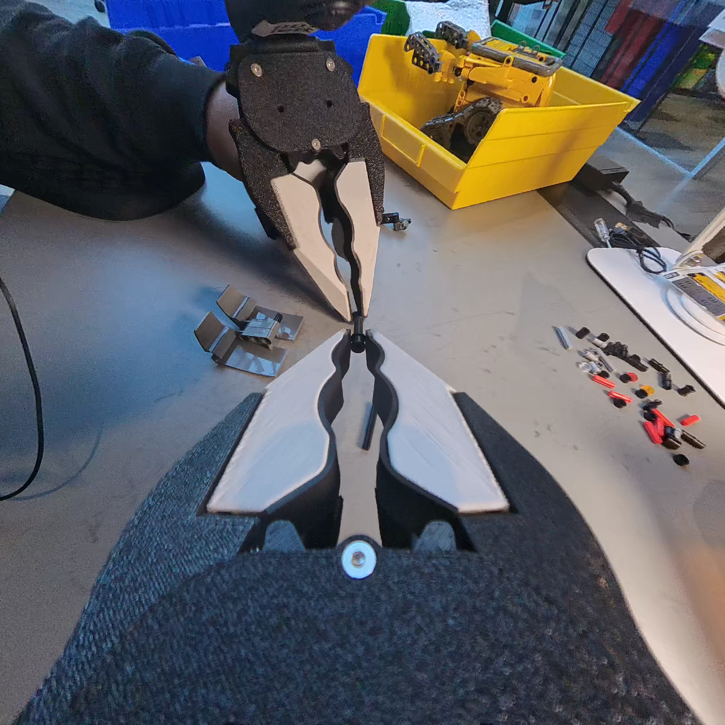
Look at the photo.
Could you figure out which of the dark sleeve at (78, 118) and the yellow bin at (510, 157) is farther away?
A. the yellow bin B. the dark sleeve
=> A
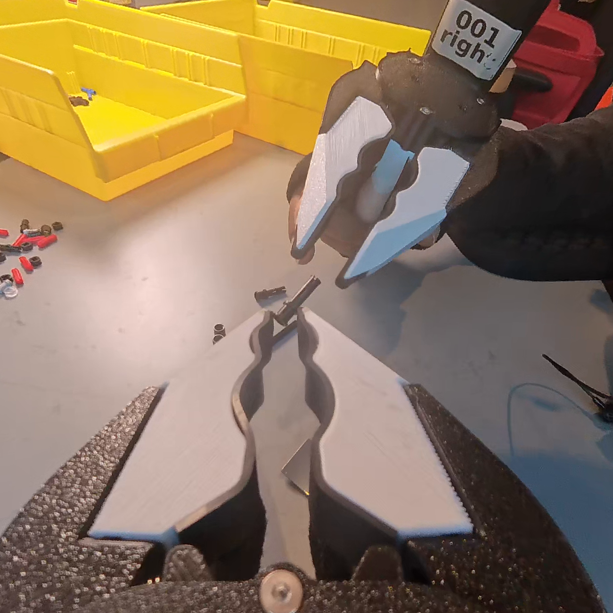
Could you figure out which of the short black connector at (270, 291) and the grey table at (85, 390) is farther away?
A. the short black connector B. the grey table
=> A
